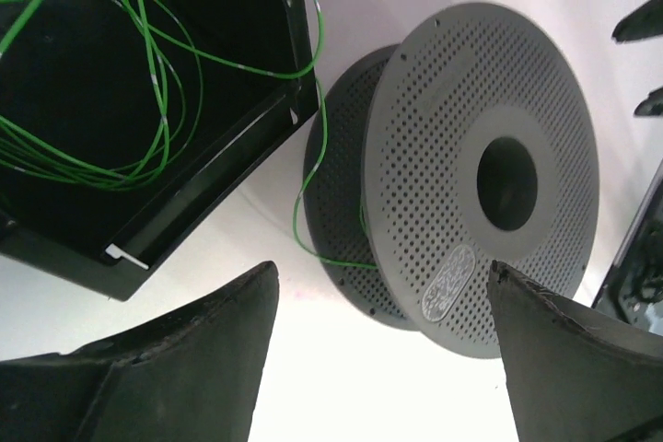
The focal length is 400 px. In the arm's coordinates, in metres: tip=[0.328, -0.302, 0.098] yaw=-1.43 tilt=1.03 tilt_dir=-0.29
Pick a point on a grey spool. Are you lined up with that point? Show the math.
Grey spool: at (470, 92)
Where the gripper would land if lowered vertically: (293, 256)
Gap right in the image ≈ 0.070 m
Gap up in the image ≈ 0.086 m
Image right, in the arm's axes = (cos(yaw), sin(yaw)) = (cos(-1.43), sin(-1.43)) = (0.140, -0.990)
Image up, in the arm's axes = (-sin(yaw), cos(yaw)) = (0.990, 0.140)
Move = gap right × image right + gap up × image up = 0.070 × (0.140, -0.990) + 0.086 × (0.990, 0.140) = (0.095, -0.057) m
Goal = tip + move = (0.328, -0.302) + (0.095, -0.057) = (0.423, -0.359) m
Distance to move = √(0.095² + (-0.057)²) = 0.111 m
Lined up (within 0.02 m)? 0.111 ≥ 0.02, so no
